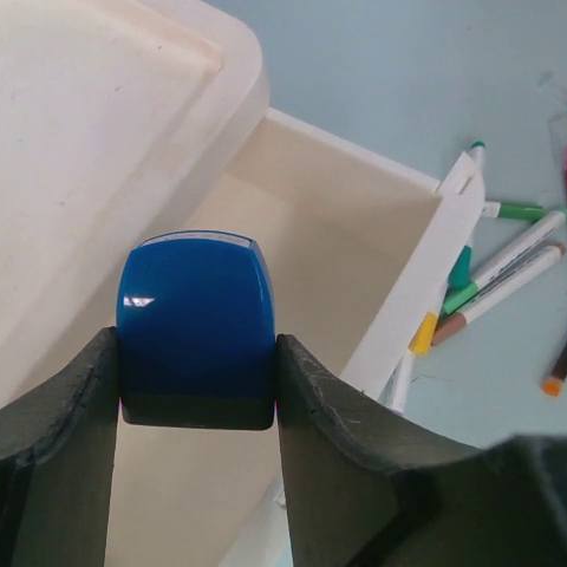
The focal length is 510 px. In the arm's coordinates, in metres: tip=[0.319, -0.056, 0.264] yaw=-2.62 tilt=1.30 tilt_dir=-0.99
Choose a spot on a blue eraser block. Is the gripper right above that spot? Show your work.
Blue eraser block: at (193, 312)
Spot straight below the gripper: (206, 346)
Offset right in the picture ≈ 0.001 m
Offset up in the picture ≈ 0.002 m
Picture right, in the arm's axes = (cos(yaw), sin(yaw)) = (cos(-2.62), sin(-2.62)) = (-0.867, -0.498)
Picture up, in the arm's axes = (-sin(yaw), cos(yaw)) = (0.498, -0.867)
Move = offset right * picture right + offset up * picture up = 0.001 * (-0.867, -0.498) + 0.002 * (0.498, -0.867) = (0.000, -0.002) m
New position = tip + move = (0.319, -0.056) + (0.000, -0.002) = (0.319, -0.058) m
Length of the move = sqrt(0.000^2 + (-0.002)^2) = 0.002 m
Lined up (within 0.02 m)? 0.002 < 0.02, so yes
